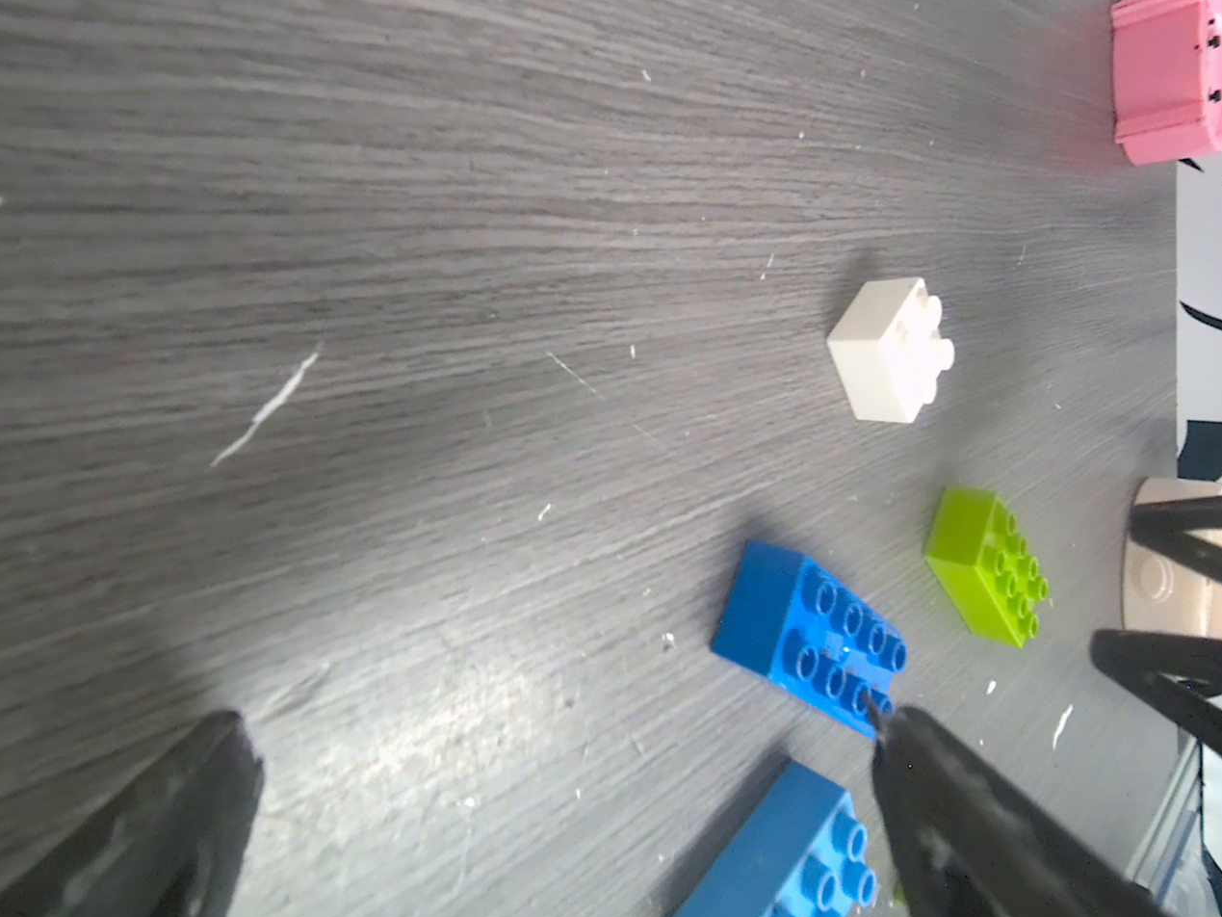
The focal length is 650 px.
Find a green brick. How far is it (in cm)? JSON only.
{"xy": [988, 571], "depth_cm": 23.6}
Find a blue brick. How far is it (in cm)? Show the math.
Pixel: (801, 632)
Opposite edges: (786, 689), (843, 585)
Span in pixels = sqrt((843 - 786)^2 + (689 - 585)^2) = 119 px
True span: about 2.9 cm
Depth = focal length * true span / span in pixels = 650 * 2.9 / 119 = 15.8 cm
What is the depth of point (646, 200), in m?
0.15
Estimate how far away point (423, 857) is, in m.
0.12
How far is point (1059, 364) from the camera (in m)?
0.34
